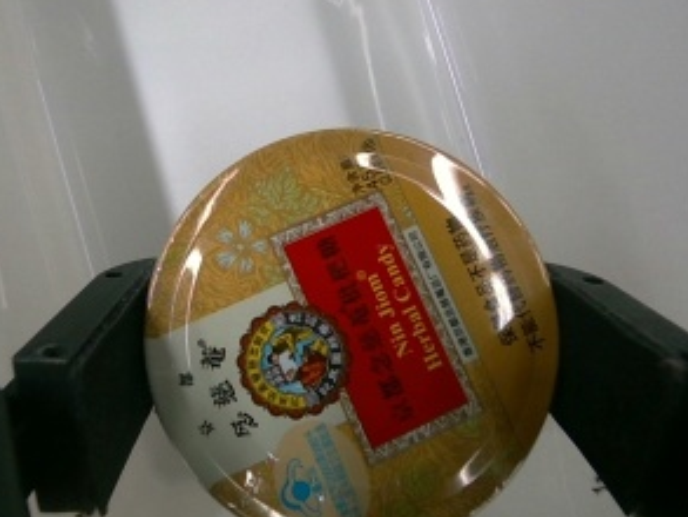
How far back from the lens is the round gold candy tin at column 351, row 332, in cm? 8.1 cm.
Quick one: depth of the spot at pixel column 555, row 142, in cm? 21.5 cm.
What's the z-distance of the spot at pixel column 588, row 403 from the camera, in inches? 3.3 in.
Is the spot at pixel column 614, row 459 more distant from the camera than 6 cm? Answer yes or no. Yes.
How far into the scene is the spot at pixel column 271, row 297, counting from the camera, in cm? 8.0 cm.
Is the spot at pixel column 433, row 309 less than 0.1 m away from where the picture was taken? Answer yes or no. Yes.
